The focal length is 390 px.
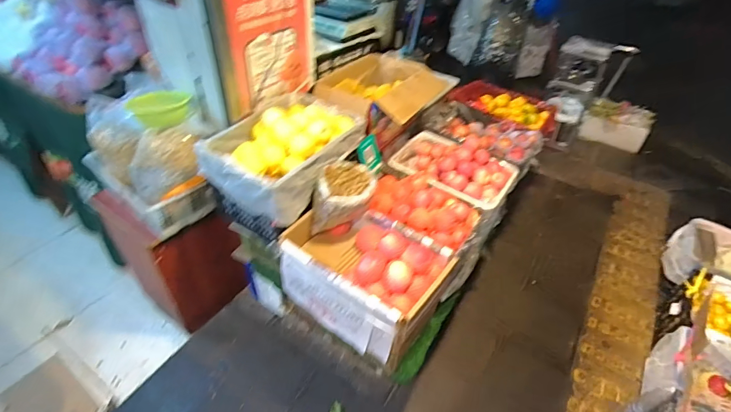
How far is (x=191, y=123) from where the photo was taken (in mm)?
1260

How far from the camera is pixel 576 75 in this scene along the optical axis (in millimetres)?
2489

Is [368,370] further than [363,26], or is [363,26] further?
[363,26]

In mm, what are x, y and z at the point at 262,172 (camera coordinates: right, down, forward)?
(-315, -103, 1182)

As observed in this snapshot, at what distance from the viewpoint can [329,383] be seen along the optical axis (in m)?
1.43

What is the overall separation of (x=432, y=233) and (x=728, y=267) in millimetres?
1505

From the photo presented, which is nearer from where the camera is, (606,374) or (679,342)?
(679,342)

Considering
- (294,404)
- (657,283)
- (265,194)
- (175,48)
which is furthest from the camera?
(657,283)

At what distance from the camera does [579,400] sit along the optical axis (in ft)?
4.90

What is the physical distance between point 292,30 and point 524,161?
3.465 ft

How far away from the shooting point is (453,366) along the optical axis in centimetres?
156.1

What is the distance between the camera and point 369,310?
1.03 metres

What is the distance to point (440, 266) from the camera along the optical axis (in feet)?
3.78

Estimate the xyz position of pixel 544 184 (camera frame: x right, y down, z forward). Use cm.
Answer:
(120.3, -14.7, 259.5)

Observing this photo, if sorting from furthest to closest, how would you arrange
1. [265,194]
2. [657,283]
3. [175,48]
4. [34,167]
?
[657,283] → [34,167] → [175,48] → [265,194]

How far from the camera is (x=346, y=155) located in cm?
133.1

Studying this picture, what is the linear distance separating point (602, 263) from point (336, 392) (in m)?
1.51

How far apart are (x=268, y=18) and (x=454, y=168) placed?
0.85 metres

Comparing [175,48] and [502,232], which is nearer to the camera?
[175,48]

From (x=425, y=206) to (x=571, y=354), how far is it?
0.99 metres

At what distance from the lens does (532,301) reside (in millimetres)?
1817

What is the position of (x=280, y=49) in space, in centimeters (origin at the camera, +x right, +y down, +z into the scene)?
(-29.3, -53.8, 133.1)

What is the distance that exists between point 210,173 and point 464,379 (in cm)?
122.0
